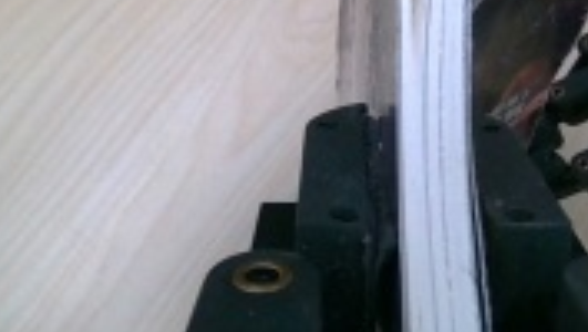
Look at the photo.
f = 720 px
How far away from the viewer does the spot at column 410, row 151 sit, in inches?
From the viewpoint of this photo, the spot at column 410, row 151 is 3 inches away.
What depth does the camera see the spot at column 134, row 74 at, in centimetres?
The spot at column 134, row 74 has a depth from the camera of 39 centimetres.
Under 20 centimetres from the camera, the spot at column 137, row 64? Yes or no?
No.
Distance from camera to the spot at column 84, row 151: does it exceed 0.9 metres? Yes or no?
No.
